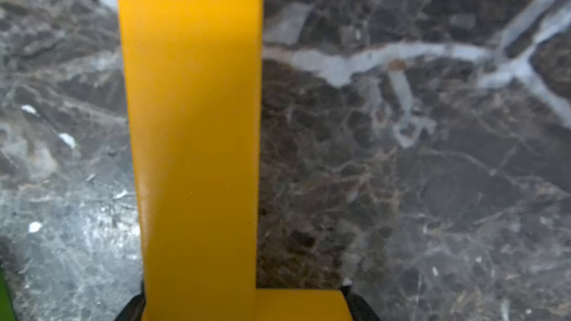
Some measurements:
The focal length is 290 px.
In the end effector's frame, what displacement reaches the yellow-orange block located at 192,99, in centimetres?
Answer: 1.1 centimeters to the left; 6.7 centimeters up; 0.4 centimeters back.
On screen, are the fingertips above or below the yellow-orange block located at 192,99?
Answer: Below.
